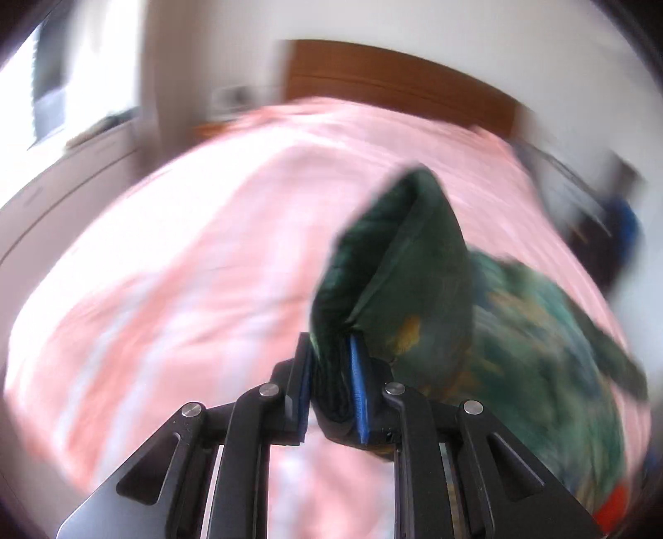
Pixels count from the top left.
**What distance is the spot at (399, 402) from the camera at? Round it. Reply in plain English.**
That's 7 centimeters.

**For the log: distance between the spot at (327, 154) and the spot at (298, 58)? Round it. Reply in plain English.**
Roughly 133 centimeters.

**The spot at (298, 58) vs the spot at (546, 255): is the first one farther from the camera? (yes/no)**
yes

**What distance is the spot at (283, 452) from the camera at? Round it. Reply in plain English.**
I'd say 21 centimeters.

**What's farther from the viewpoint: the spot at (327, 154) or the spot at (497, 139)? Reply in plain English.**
It would be the spot at (497, 139).

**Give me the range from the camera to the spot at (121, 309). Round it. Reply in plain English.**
Around 26 centimeters.

